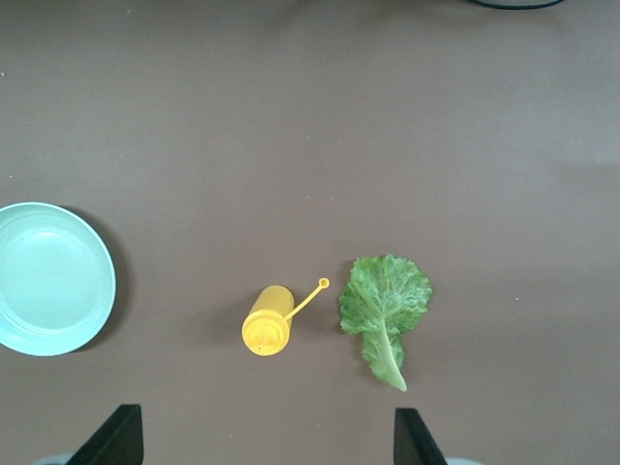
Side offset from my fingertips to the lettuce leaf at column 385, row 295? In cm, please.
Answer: 12.2 centimetres right
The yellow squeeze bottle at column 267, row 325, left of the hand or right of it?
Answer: Left
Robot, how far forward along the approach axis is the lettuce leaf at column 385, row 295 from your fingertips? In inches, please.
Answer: Around 15.0 inches
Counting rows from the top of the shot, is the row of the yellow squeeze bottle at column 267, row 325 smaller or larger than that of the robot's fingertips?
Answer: Smaller
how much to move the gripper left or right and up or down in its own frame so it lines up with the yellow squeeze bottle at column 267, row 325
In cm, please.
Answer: 1.9 centimetres left, 3.2 centimetres down
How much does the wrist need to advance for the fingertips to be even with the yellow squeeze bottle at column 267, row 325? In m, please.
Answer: Around 0.252 metres
